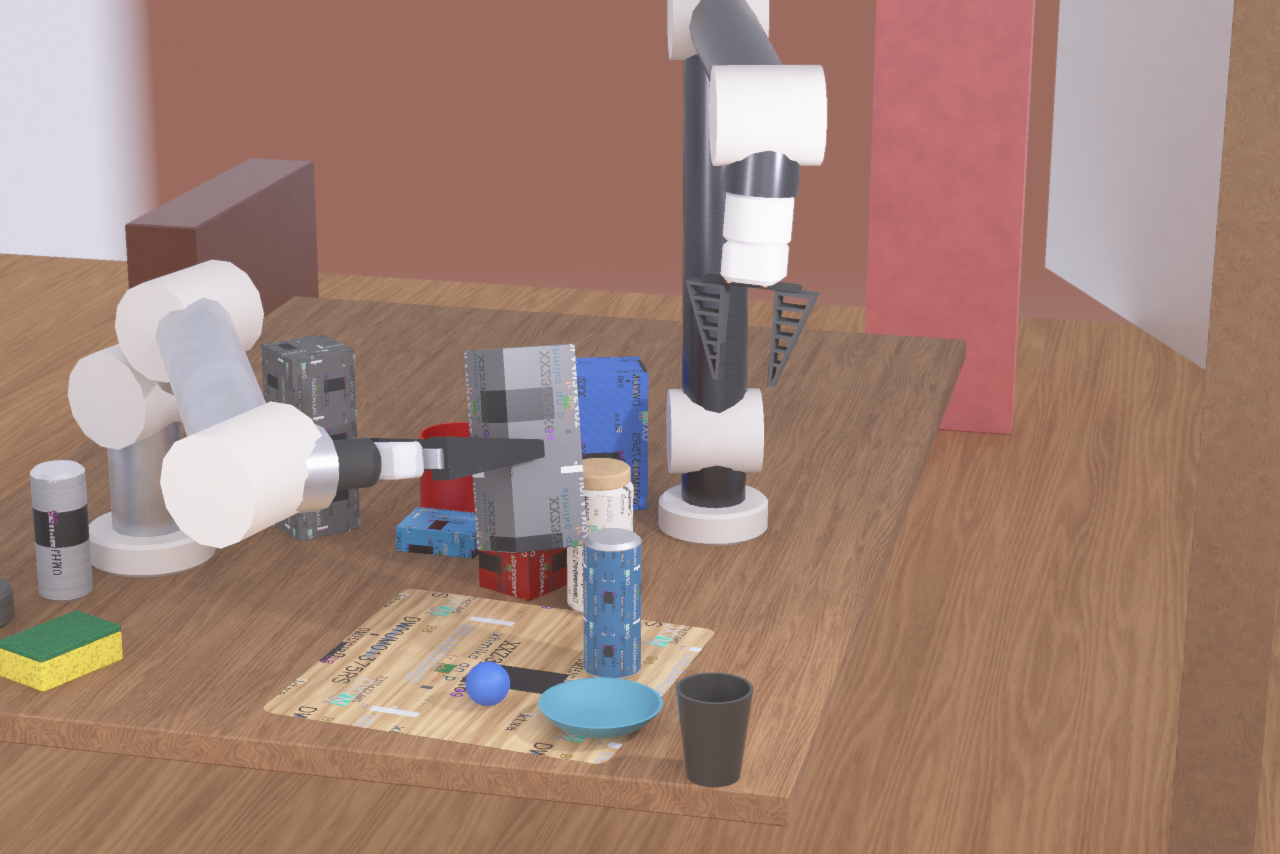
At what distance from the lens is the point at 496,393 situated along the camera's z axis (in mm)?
2287

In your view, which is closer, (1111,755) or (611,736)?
(611,736)

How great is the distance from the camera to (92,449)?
114.75 inches

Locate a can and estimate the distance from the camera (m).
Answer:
(612, 603), 2.245 m

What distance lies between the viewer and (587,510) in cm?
238.4

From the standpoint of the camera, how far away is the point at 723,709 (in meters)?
2.034

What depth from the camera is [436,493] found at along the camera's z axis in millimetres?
2653

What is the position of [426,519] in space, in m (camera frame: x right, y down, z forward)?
(-0.225, 0.098, 2.607)

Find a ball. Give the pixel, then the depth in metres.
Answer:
(487,683), 2.197 metres

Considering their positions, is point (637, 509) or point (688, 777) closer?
point (688, 777)

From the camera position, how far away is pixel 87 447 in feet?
9.586

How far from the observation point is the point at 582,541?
231.4 centimetres

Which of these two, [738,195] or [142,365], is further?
[142,365]

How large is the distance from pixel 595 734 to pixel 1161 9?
4676 millimetres

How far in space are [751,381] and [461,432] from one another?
1.947 feet

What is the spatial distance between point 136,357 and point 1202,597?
1.637 m

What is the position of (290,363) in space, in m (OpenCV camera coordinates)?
(-0.363, -0.066, 2.563)

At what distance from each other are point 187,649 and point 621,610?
1.394ft

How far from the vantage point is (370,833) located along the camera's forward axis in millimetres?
3821
